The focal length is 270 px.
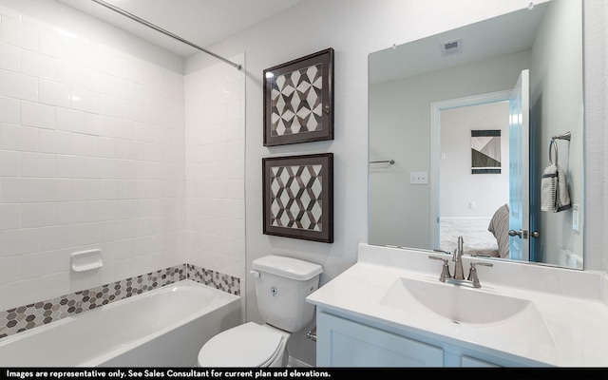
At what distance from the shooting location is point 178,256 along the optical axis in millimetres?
2457

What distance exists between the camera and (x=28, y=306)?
1630 millimetres

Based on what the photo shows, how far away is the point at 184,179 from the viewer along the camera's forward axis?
8.20 feet

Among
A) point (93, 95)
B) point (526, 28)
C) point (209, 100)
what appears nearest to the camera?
point (526, 28)

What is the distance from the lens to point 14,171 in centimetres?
157

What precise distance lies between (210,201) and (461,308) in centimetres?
193

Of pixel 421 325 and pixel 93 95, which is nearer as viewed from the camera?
pixel 421 325

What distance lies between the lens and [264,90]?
6.28 ft

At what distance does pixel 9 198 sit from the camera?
1554 mm

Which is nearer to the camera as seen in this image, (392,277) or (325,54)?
(392,277)

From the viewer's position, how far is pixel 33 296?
65.1 inches

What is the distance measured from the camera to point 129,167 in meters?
2.10

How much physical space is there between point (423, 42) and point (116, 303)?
104 inches

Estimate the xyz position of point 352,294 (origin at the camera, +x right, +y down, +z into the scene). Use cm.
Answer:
(20, 43, 110)

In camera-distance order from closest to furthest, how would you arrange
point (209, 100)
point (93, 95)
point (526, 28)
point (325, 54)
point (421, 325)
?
point (421, 325) → point (526, 28) → point (325, 54) → point (93, 95) → point (209, 100)

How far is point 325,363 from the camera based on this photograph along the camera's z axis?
1.06 metres

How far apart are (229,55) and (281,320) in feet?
6.62

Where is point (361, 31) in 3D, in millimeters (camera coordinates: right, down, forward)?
(329, -907, 1529)

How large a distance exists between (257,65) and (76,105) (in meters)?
1.27

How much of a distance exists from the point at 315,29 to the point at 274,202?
3.79ft

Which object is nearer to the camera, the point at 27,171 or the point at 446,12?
the point at 446,12

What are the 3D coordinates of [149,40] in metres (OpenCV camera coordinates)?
(-1.28, -1.24, 2.21)

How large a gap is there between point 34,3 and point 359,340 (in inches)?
102
